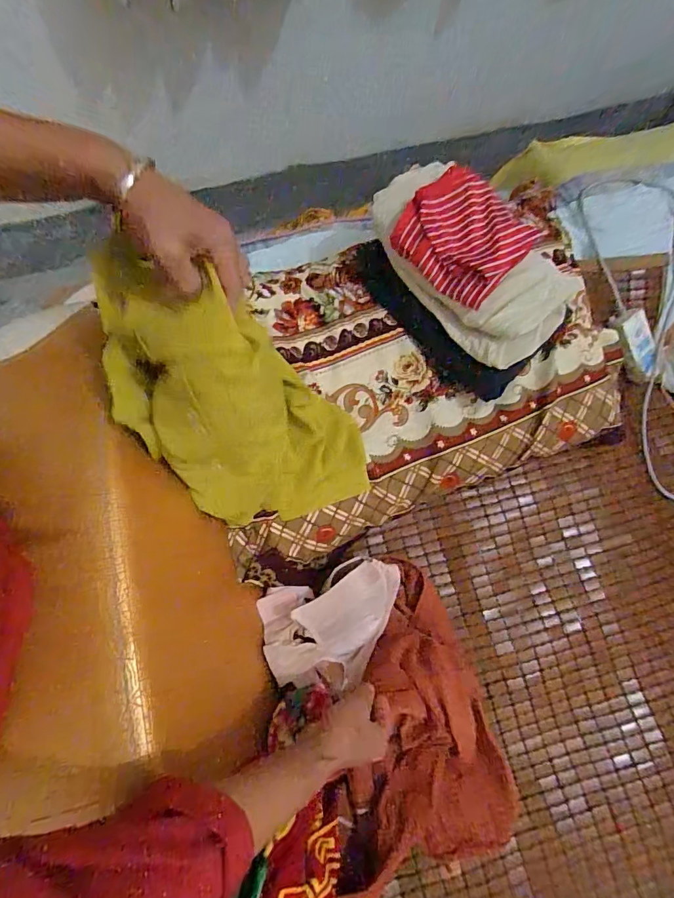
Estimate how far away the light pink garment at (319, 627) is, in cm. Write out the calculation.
Edges: (255, 605), (393, 605)
Real size ≈ 18.8 cm
Size in the image = 393 − 255 = 138 px
Focal length ≈ 440 px
Depth = focal length × real size ÷ size in the image = 440 × 18.8 ÷ 138 = 59.9 cm
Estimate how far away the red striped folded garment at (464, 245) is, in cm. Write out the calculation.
Edges: (415, 191), (504, 277)
Real size ≈ 14.9 cm
Size in the image = √((504 − 415)² + (277 − 191)²) = 124 px
Depth = focal length × real size ÷ size in the image = 440 × 14.9 ÷ 124 = 52.9 cm
